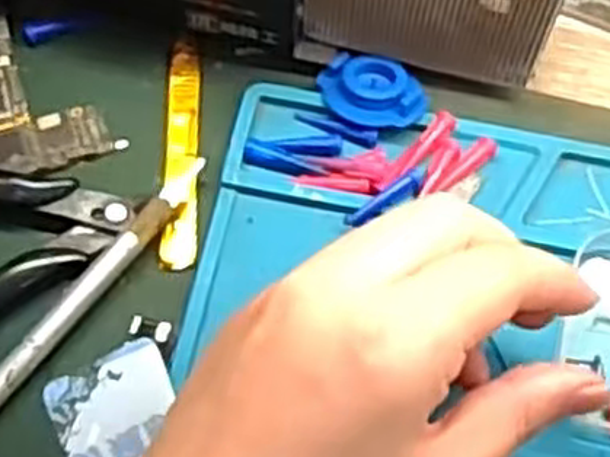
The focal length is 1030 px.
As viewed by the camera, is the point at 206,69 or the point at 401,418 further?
the point at 206,69

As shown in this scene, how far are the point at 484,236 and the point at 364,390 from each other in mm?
70

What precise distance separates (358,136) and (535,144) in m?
0.06

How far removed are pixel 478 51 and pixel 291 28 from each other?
6.2 cm

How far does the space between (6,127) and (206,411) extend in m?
0.15

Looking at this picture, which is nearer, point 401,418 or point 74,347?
point 401,418

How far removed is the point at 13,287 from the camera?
1.068 ft

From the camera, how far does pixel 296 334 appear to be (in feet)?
0.79

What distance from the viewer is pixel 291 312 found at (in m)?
0.24

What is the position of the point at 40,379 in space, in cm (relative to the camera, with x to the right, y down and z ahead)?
(-8.1, 4.6, 31.6)

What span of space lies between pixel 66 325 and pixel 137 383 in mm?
28

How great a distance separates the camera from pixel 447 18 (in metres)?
0.33

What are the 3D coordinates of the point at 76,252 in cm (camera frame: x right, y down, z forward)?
(-7.3, 0.8, 32.9)

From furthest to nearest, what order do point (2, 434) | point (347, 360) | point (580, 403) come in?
point (2, 434)
point (580, 403)
point (347, 360)

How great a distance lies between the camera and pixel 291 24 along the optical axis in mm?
342

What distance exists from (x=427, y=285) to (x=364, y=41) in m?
0.13

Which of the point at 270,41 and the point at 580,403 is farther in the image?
the point at 270,41

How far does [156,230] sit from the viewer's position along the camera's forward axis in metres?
0.33

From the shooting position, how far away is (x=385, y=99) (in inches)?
13.64

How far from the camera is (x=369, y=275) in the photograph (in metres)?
0.25

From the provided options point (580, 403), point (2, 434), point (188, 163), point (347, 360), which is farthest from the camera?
point (188, 163)

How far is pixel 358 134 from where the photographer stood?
345 mm

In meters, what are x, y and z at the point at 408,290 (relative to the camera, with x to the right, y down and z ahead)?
(0.024, 0.015, 0.241)
